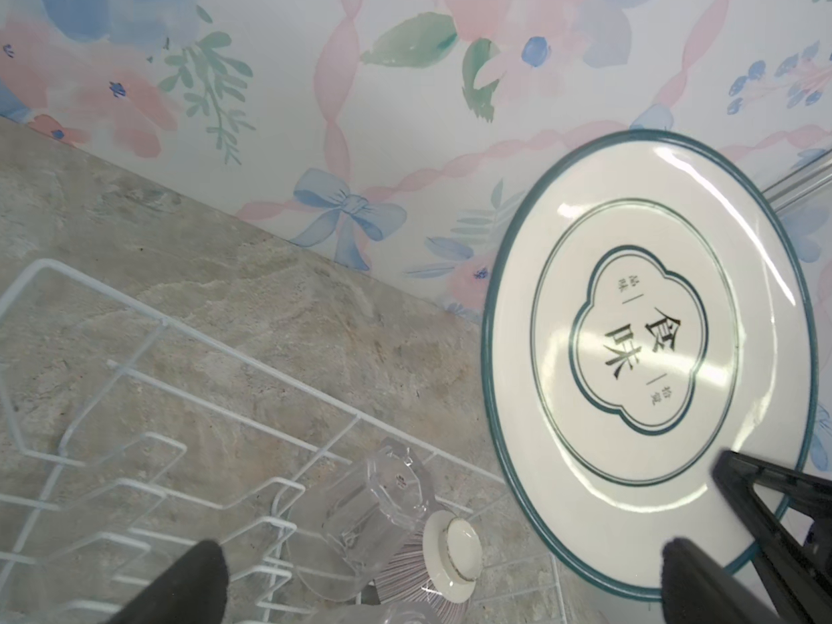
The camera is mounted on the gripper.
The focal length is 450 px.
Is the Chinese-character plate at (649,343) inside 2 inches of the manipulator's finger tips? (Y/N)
N
